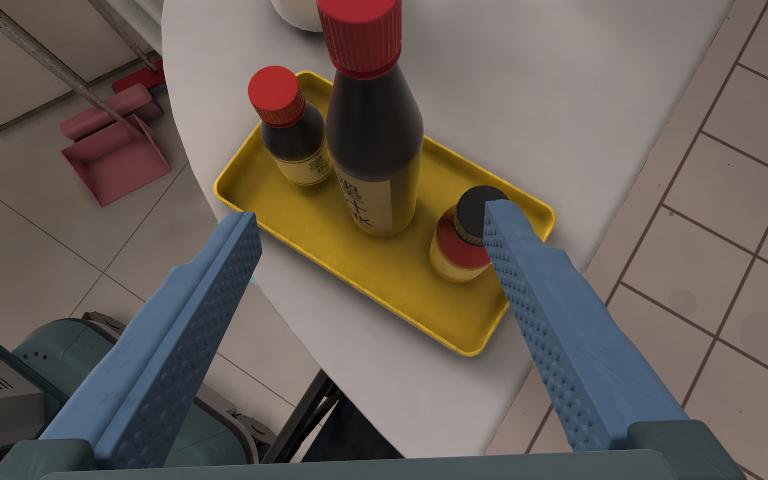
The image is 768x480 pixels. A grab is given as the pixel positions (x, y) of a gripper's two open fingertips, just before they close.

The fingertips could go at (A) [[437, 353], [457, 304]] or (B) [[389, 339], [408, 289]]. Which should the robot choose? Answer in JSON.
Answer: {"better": "B", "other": "off_balance"}

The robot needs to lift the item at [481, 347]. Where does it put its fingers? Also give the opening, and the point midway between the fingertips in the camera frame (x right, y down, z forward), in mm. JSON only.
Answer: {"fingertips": [[363, 314], [376, 276]], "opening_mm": 31, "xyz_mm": [-11, 42, 357]}

